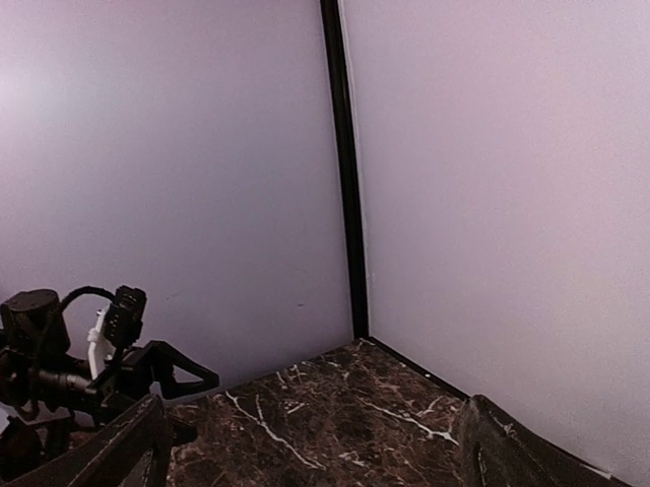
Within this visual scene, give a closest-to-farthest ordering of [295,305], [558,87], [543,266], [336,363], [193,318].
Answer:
[558,87] < [543,266] < [193,318] < [336,363] < [295,305]

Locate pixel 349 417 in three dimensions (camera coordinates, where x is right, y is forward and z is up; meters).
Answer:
(0.061, 0.561, -0.305)

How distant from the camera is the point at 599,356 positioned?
0.34m

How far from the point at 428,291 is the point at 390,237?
0.14 meters

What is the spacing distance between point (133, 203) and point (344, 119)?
46.9cm

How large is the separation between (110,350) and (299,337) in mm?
563

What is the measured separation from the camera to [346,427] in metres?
0.54

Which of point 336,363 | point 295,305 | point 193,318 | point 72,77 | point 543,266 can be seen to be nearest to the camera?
point 543,266

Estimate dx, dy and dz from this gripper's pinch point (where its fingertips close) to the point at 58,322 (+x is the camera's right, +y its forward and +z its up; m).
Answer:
(-0.251, 0.177, -0.024)

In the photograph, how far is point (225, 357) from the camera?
712 millimetres

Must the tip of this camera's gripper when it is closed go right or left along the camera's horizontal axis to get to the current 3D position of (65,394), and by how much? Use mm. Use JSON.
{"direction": "left", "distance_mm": 248}

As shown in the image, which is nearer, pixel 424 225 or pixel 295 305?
pixel 424 225

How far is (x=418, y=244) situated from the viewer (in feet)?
2.10

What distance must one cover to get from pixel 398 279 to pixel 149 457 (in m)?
0.68

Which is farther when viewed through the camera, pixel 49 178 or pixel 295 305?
pixel 295 305

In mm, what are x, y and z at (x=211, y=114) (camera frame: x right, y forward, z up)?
(-196, 610, 247)

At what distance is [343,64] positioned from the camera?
2.297 ft

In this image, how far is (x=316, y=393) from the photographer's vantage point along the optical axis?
0.64m

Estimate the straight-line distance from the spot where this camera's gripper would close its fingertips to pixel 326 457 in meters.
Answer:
0.47

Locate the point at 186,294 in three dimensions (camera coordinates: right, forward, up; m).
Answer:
(-0.253, 0.649, -0.099)

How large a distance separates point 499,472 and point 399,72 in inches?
25.20

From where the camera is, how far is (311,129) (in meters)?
0.72

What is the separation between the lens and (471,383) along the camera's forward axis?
57.0 centimetres

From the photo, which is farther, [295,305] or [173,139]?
[295,305]

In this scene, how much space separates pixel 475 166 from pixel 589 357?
330 millimetres

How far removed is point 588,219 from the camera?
34.2cm

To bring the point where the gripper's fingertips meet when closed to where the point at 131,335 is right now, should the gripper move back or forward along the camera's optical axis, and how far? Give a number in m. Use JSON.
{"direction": "forward", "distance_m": 0.185}
